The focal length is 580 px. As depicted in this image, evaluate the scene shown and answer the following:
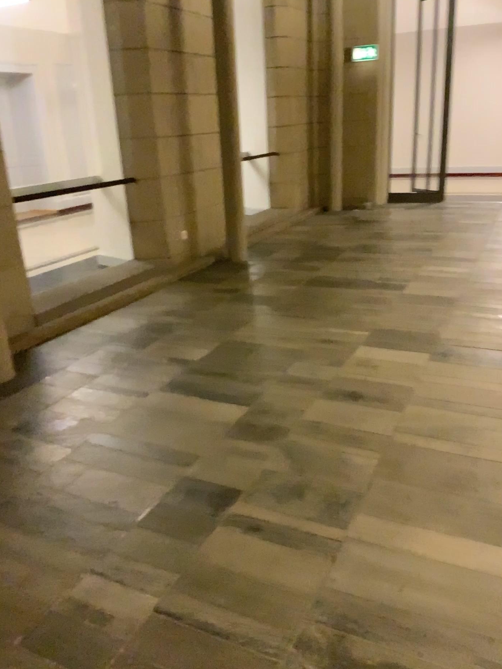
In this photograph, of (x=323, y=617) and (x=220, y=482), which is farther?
(x=220, y=482)

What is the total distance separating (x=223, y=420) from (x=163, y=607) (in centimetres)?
121

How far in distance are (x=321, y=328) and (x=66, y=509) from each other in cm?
233

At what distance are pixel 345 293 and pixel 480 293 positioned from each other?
1097mm

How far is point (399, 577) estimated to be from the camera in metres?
1.90

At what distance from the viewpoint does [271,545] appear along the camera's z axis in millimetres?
2083

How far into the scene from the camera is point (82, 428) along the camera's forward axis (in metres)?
2.93

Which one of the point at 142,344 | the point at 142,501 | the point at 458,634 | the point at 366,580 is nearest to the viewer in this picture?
the point at 458,634

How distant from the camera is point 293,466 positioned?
2546 mm

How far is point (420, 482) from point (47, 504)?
5.00 feet

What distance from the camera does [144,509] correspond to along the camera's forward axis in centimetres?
230

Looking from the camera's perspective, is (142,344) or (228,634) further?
(142,344)

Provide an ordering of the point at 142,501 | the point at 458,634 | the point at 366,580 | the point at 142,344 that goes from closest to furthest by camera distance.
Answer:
the point at 458,634 < the point at 366,580 < the point at 142,501 < the point at 142,344

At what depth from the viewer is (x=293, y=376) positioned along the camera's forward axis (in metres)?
3.41

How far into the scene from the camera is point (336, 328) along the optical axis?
4132mm

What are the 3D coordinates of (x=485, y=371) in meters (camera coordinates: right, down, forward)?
(1.37, 0.22, 3.37)

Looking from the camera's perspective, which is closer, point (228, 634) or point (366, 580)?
point (228, 634)

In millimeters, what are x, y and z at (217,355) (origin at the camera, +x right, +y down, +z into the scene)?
(-215, 136, 3766)

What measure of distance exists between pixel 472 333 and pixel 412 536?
219 cm

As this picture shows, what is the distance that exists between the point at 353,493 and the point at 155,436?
102cm

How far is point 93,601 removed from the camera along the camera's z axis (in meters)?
1.86

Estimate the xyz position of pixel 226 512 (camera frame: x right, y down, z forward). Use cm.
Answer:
(-10, 70, 227)

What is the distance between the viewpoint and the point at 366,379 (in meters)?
3.33
